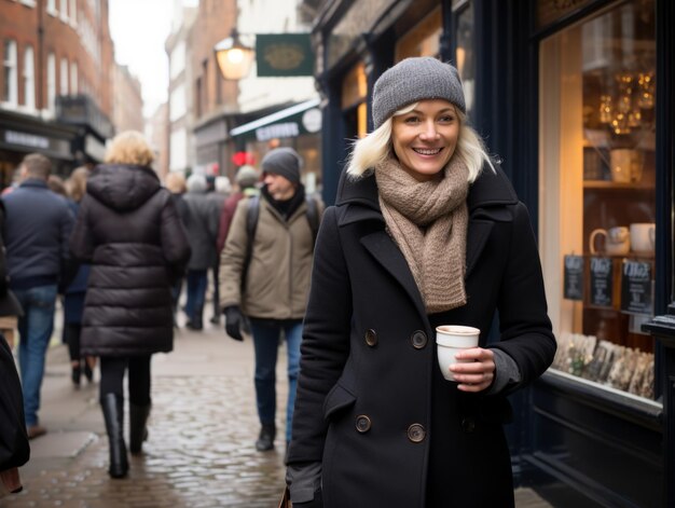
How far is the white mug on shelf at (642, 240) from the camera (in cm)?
472.3
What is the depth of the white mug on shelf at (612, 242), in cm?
511.3
